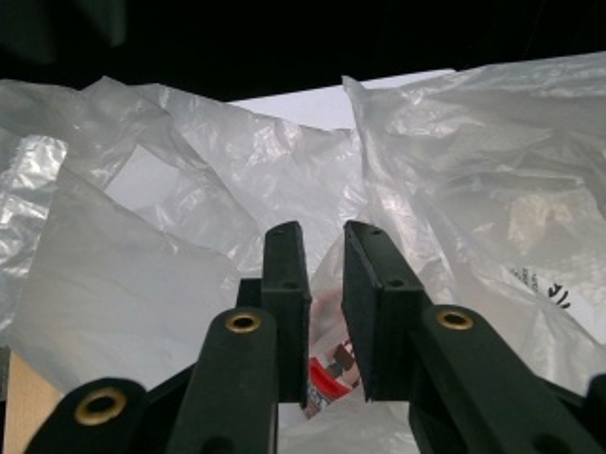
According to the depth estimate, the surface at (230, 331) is 67 millimetres from the camera.
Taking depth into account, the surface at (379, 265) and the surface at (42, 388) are 268 millimetres apart.
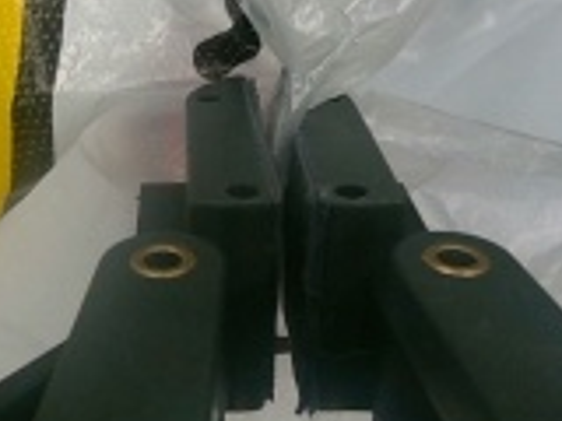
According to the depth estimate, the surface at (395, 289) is 76 millimetres from the camera.
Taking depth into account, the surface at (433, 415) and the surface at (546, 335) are 13 millimetres apart.
